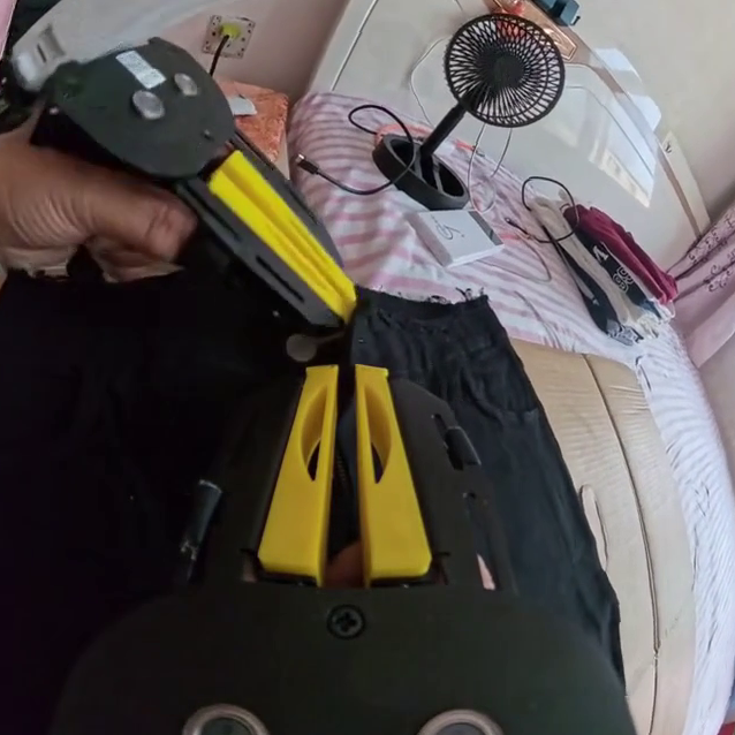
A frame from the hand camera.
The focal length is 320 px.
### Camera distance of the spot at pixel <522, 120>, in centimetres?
54.5 centimetres

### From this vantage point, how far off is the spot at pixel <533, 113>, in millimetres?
530 millimetres

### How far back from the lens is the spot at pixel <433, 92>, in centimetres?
80.9 centimetres

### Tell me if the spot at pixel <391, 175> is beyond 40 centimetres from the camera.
yes

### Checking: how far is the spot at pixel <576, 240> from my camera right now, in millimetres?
913 millimetres

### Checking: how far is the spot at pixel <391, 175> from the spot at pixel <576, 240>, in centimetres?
71.8 centimetres

